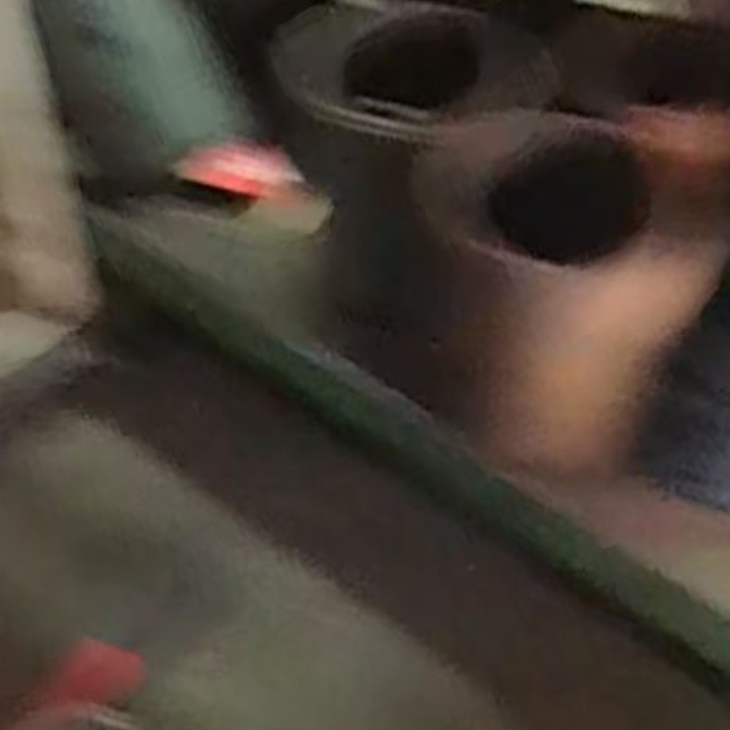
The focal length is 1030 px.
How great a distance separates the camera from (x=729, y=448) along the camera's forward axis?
481mm

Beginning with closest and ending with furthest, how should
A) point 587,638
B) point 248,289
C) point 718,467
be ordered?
point 718,467 < point 587,638 < point 248,289

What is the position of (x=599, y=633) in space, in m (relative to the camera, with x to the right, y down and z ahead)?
(0.135, 0.155, 0.587)

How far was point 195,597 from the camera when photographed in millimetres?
644

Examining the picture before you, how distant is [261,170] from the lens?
65.6 centimetres

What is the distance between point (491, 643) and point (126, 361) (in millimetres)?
296

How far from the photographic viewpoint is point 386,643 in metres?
0.624

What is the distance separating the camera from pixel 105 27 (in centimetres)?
66.5

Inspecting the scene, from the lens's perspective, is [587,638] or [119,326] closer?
[587,638]

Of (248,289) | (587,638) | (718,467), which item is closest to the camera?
(718,467)

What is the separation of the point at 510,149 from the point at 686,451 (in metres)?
0.161

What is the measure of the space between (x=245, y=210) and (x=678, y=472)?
1.031ft

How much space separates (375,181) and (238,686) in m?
0.316

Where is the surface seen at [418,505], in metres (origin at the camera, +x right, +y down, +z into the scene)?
(0.032, 0.085, 0.622)

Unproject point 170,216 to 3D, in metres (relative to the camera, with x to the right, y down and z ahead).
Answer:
(-0.121, -0.092, 0.648)

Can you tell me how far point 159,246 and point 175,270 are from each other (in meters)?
0.018

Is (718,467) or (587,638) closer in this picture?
(718,467)

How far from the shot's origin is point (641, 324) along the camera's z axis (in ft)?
1.552

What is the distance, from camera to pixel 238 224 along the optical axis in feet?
2.153

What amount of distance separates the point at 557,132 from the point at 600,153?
2.3cm

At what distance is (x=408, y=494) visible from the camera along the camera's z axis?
62.4 cm

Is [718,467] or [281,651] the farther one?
[281,651]

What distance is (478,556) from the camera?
61.1 centimetres
